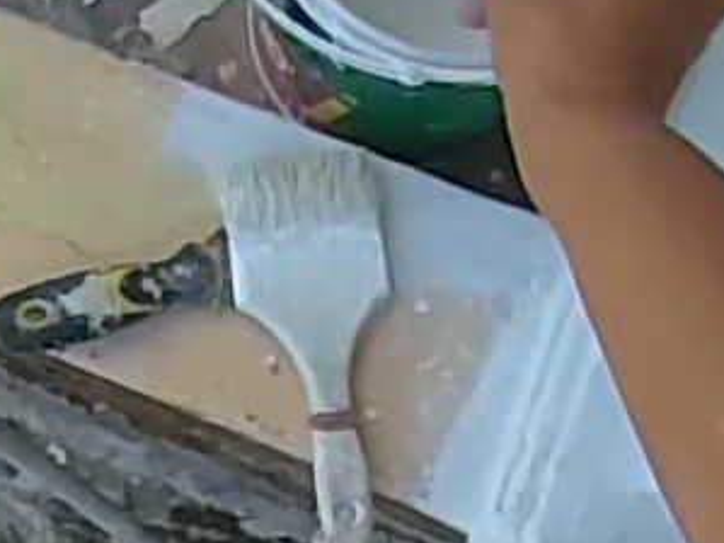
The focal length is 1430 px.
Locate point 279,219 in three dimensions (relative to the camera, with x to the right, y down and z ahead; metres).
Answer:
(-0.040, -0.025, 0.684)

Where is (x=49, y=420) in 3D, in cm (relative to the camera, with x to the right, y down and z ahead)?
(-24.8, 11.9, 111.2)

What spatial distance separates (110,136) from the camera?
2.287 ft

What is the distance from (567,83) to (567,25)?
0.073ft

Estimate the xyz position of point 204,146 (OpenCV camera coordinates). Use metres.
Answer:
(-0.078, -0.062, 0.703)

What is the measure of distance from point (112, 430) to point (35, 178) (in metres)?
0.426

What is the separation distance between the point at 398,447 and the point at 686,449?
0.317 meters

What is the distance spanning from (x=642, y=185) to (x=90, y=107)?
34.8cm

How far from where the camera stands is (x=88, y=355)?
2.221ft

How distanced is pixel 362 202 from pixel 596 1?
9.25 inches

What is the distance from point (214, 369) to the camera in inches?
26.92

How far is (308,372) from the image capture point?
67.3 cm

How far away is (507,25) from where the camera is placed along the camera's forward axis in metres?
0.498

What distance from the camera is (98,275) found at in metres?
0.663

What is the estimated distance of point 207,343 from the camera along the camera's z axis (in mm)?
681

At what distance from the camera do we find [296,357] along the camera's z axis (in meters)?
0.674

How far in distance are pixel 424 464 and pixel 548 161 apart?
260 mm

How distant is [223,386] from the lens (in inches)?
27.00
